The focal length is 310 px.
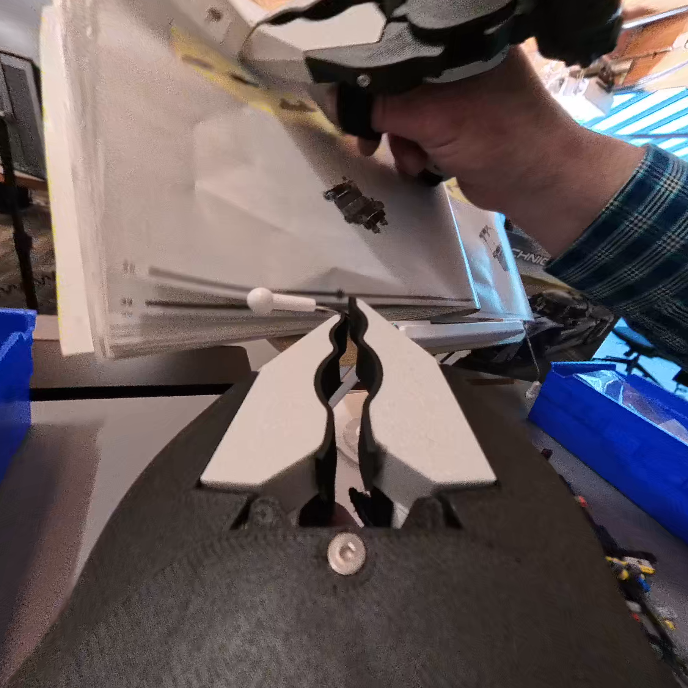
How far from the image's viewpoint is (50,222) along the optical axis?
2.96 metres

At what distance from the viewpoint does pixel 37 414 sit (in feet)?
0.91

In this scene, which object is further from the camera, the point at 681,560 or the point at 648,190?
the point at 681,560

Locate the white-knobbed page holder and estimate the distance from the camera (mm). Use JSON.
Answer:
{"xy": [262, 300], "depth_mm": 139}

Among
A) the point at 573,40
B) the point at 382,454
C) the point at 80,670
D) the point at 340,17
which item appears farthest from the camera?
the point at 340,17

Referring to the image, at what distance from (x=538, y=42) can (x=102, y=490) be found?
0.38 m

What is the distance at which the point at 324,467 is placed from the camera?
0.238 ft

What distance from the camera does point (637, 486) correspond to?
14.76 inches

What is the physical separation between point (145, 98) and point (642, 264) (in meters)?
0.27

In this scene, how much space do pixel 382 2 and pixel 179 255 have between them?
167mm

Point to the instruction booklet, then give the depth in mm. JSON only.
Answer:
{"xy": [228, 198], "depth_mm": 155}

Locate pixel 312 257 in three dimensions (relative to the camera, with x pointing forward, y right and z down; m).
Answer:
(0.171, -0.018, -0.048)

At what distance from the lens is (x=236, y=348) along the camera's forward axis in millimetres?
460

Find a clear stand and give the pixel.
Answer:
[492, 324]

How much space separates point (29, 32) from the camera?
14.839ft

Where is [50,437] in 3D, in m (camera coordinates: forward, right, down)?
(0.262, -0.247, 0.079)

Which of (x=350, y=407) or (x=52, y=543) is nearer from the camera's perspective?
(x=52, y=543)

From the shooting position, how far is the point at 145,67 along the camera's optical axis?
146 millimetres

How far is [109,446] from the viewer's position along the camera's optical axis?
27.0 centimetres

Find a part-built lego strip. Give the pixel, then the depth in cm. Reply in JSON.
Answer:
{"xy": [646, 607], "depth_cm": 24.9}

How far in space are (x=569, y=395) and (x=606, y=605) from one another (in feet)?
1.59
